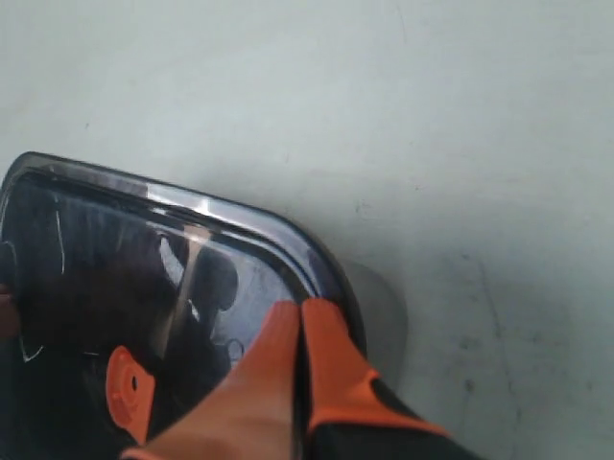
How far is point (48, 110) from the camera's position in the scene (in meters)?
0.355

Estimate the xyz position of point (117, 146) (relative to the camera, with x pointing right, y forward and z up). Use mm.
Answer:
(-119, 302, 41)

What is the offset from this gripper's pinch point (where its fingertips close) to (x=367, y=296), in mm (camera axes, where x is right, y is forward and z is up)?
(25, 69, -3)

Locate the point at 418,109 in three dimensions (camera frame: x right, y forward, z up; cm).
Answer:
(4.4, 18.6, 3.9)

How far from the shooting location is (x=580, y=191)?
0.152 meters

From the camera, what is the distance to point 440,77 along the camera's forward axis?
0.182m

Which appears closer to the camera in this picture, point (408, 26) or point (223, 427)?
point (223, 427)

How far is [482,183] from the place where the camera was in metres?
0.169

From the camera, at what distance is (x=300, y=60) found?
0.223 meters

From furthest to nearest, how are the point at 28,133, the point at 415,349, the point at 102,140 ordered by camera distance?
the point at 28,133, the point at 102,140, the point at 415,349

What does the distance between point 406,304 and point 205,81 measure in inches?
6.35

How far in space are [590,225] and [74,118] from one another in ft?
1.044

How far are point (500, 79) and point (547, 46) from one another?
0.017 meters

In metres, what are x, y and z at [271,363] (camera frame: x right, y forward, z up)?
(-0.006, 0.085, -0.028)

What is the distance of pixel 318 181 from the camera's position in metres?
0.208

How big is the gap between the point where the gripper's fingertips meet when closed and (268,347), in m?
0.031

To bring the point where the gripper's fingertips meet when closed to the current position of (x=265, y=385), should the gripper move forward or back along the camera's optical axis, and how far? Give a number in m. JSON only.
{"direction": "back", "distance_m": 0.042}

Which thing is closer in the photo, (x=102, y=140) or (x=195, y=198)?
(x=195, y=198)

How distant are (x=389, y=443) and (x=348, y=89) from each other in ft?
0.543

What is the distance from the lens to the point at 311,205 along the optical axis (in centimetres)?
21.0

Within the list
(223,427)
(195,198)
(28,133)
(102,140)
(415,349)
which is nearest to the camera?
(223,427)

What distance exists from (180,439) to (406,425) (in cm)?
3.1

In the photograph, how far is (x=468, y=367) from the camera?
0.544 ft

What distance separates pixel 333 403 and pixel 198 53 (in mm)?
234

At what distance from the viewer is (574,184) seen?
0.502 feet

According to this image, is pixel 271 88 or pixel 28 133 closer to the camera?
pixel 271 88

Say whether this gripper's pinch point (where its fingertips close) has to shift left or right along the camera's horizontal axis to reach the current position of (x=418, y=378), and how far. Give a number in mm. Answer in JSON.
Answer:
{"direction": "right", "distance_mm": 42}
